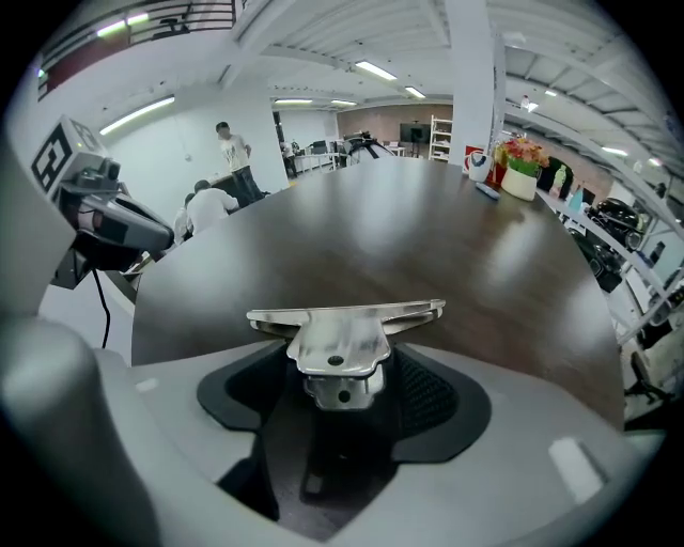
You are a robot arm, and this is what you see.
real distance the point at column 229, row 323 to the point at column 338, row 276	11.8 centimeters
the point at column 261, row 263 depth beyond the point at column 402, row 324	9.5 centimeters
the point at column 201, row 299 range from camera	16.0 centimeters
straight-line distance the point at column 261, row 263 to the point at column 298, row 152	573.6 centimeters
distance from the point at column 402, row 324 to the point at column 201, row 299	22.0 centimeters
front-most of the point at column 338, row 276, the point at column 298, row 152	the point at column 338, row 276
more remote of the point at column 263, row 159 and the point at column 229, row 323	the point at column 263, row 159
